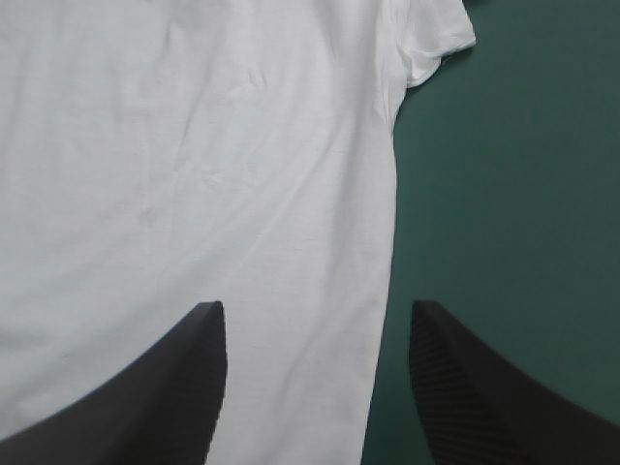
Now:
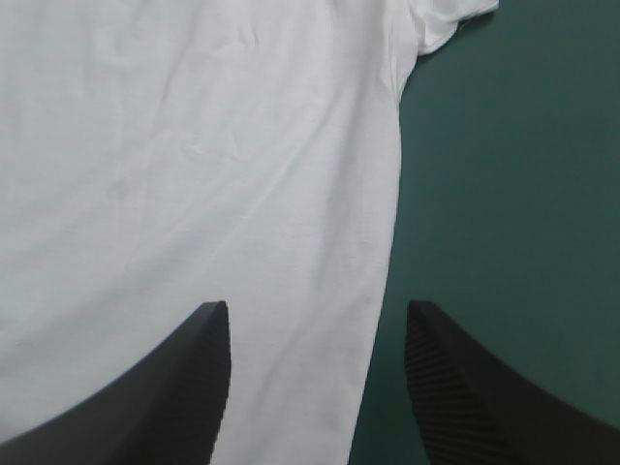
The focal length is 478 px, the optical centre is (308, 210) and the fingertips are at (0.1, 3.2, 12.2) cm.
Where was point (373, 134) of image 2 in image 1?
[371, 158]
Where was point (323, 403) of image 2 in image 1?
[337, 397]
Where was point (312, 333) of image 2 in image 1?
[325, 335]
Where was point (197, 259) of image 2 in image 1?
[219, 274]
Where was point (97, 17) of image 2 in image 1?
[123, 67]
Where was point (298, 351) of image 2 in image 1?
[313, 351]
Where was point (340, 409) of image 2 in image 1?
[353, 401]
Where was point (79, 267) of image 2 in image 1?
[115, 287]
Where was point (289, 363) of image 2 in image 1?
[305, 363]
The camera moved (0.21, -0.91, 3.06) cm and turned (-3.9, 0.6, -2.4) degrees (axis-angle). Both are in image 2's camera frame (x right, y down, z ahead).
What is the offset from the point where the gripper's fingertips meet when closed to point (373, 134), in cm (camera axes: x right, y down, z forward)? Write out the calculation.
In image 1: (371, 158)
Lens distortion: small
Corrected for the turn = (371, 158) rotated by (3.9, -0.6, 2.4) degrees = (369, 127)
Disparity in y = 127 - 134 = -7 px, too small to triangulate
Depth ≈ 25.8 cm
Right of the camera = (x - centre x) × depth / focal length = (373 - 308) × 25.8 / 478 = 3.5 cm
Down from the camera = (y - centre y) × depth / focal length = (134 - 210) × 25.8 / 478 = -4.1 cm
From the fingertips = (right, down, depth) - fingertips = (3.5, -4.1, 25.8) - (0.1, 3.2, 12.2) = (3.4, -7.3, 13.6) cm
Would the fingertips close on that exact spot? no
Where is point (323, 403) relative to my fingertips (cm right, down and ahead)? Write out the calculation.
In image 1: (337, 397)
Lens distortion: small
Corrected for the turn = (337, 397) rotated by (3.9, -0.6, 2.4) degrees = (324, 361)
Disparity in y = 361 - 403 = -42 px
Pixels from centre = 361 - 210 = 151 px
Depth = (focal length × move down - pixels from centre × move ahead) / disparity = (478 × (-0.91) - 151 × 3.06) / (-42) = (-434.98 - 462.06) / (-42) = -897.04 / (-42) = 21.4 cm
Right of the camera = (x - centre x) × depth / focal length = (323 - 308) × 21.4 / 478 = 0.7 cm
Down from the camera = (y - centre y) × depth / focal length = (403 - 210) × 21.4 / 478 = 8.6 cm
From the fingertips = (right, down, depth) - fingertips = (0.7, 8.6, 21.4) - (0.1, 3.2, 12.2) = (0.6, 5.4, 9.2) cm
Would the fingertips close on that exact spot? no
